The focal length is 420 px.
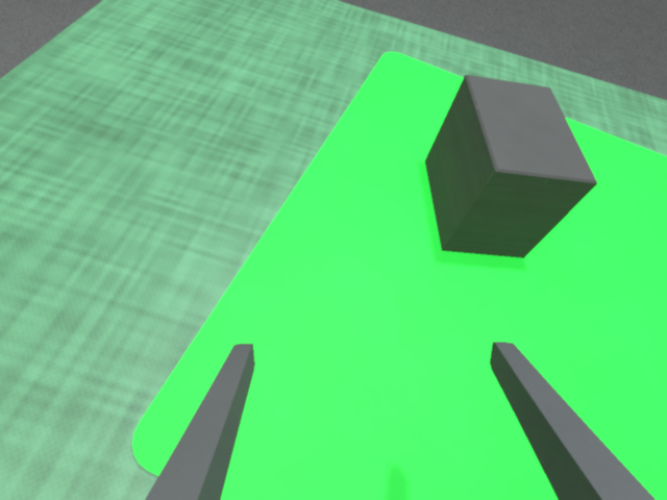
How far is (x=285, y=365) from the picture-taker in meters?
0.180

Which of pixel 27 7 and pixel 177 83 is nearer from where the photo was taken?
pixel 177 83

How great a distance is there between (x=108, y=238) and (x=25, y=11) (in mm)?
1595

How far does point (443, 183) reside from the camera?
0.768 ft

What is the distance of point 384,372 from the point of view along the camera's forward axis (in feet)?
0.609

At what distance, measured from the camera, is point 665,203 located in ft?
0.938

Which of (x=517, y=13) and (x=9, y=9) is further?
(x=517, y=13)

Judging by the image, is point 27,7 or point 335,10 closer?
point 335,10

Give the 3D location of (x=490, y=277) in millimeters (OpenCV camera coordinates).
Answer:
(84, 15, 225)

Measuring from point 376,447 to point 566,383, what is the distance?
0.098 meters

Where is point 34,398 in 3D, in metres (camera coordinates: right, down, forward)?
(-0.113, 0.056, 0.159)

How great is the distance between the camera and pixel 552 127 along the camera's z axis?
203mm

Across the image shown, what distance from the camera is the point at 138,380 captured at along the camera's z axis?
0.169m

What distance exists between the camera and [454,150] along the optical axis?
0.730 feet

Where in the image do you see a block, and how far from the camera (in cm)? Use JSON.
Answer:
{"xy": [503, 168], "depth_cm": 18.0}

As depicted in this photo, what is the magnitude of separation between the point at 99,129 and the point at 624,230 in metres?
0.323

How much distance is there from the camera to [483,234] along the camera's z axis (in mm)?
217

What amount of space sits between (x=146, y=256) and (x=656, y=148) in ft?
1.219
